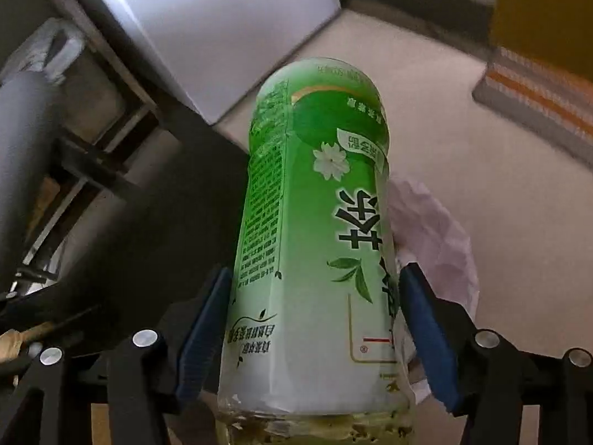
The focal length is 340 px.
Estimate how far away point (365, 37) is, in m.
0.82
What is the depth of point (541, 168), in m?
0.57
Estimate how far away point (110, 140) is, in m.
0.72
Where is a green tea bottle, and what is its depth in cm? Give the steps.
Location: (314, 228)
Opposite edges: (231, 290), (398, 296)
Size in pixels = √((398 - 231)² + (296 - 290)²) = 167 px
Actual size ≈ 5.4 cm
Depth = focal length × actual size / size in pixels = 340 × 5.4 / 167 = 11.0 cm
